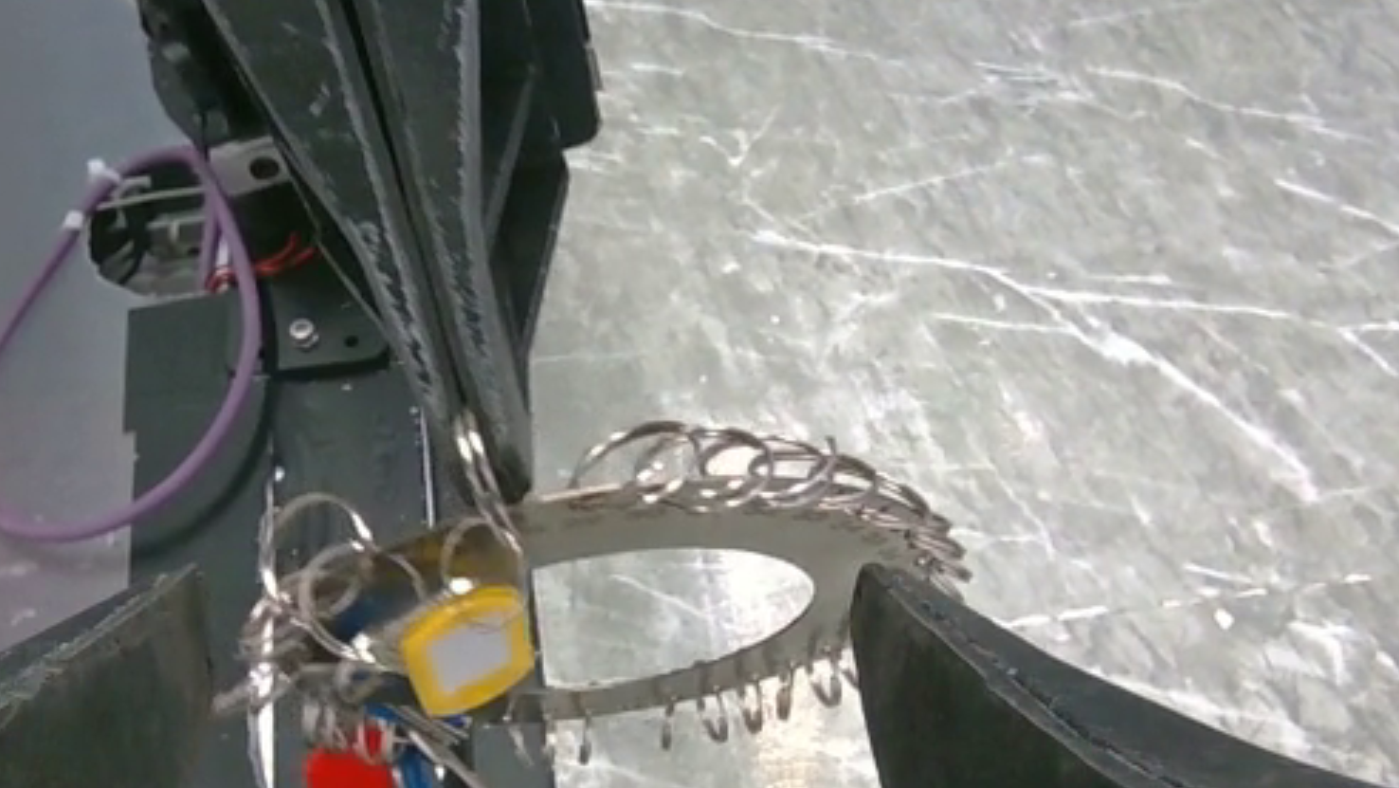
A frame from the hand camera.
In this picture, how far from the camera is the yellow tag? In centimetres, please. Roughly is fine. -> 17 cm
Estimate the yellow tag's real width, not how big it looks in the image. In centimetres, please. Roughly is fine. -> 2 cm
